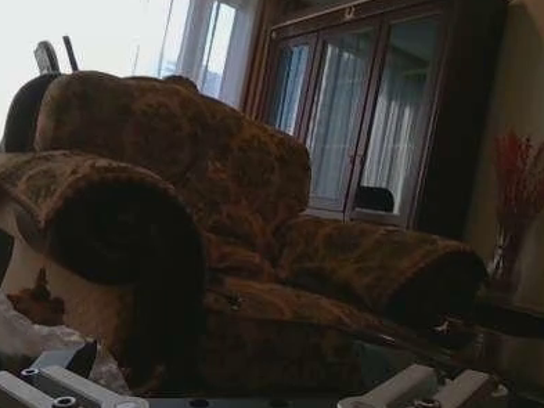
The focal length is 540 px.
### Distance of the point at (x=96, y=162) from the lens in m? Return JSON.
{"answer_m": 0.92}

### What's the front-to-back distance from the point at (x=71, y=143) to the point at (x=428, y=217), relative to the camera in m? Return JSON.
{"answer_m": 1.44}

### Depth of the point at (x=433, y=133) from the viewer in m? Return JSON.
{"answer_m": 2.83}

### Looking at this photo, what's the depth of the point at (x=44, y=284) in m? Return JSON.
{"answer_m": 0.85}

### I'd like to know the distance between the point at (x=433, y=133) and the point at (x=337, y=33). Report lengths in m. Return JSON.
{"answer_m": 1.08}

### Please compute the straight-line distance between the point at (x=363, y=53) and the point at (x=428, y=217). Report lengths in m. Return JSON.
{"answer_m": 1.09}

